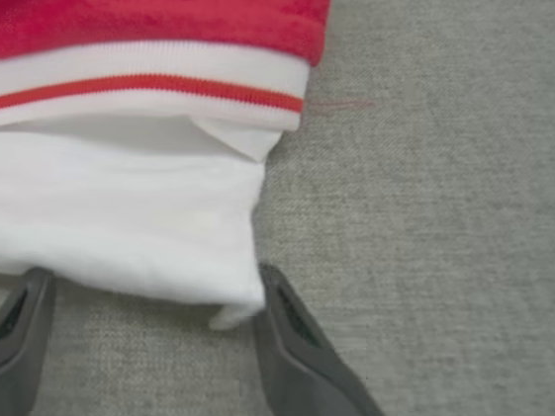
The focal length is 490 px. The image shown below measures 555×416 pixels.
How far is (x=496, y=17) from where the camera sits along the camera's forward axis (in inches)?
7.55

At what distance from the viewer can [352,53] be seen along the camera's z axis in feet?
0.553

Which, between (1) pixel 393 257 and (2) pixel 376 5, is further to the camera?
(2) pixel 376 5

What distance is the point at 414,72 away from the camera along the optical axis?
16.6cm

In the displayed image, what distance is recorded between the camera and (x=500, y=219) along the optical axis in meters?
0.134

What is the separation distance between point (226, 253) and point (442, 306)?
49mm

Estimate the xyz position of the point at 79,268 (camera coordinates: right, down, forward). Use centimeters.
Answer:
(-4.1, 1.3, 9.7)

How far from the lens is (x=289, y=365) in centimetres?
8.2

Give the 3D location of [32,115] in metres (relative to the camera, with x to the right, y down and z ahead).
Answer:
(-0.061, -0.024, 0.114)

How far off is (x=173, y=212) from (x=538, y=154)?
99 mm

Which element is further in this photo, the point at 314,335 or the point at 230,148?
the point at 230,148

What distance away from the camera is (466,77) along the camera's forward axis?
16.7 cm

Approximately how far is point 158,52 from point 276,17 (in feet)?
0.096

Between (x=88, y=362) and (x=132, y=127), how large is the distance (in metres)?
0.058

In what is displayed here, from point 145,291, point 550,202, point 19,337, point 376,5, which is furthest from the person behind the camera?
point 376,5

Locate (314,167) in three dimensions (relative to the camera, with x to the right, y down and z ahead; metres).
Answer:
(0.009, -0.011, 0.136)

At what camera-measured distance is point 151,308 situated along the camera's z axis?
104 mm

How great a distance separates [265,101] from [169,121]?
0.024m

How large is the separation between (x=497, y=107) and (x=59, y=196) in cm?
12.5

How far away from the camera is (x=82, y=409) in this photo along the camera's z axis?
89 mm

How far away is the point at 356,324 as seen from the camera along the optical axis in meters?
0.111

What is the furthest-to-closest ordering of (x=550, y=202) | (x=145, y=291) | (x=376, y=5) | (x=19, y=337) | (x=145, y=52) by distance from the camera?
(x=376, y=5) > (x=550, y=202) > (x=145, y=52) > (x=145, y=291) > (x=19, y=337)

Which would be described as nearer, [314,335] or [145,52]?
[314,335]
